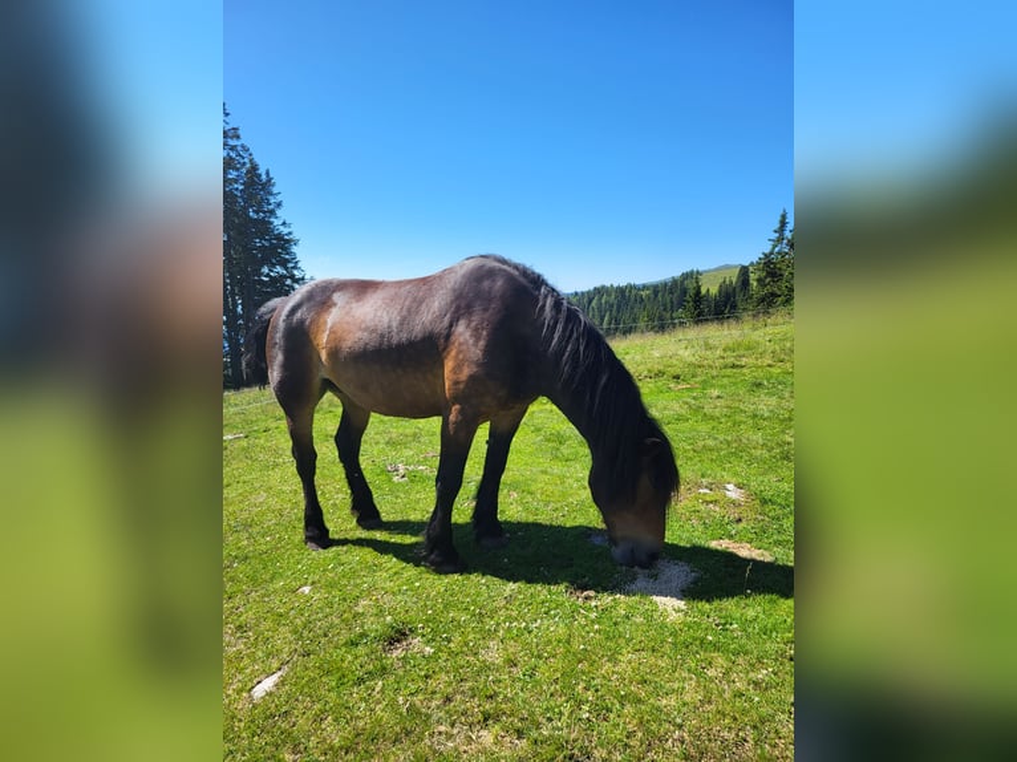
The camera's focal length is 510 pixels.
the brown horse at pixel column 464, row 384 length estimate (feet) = 7.4
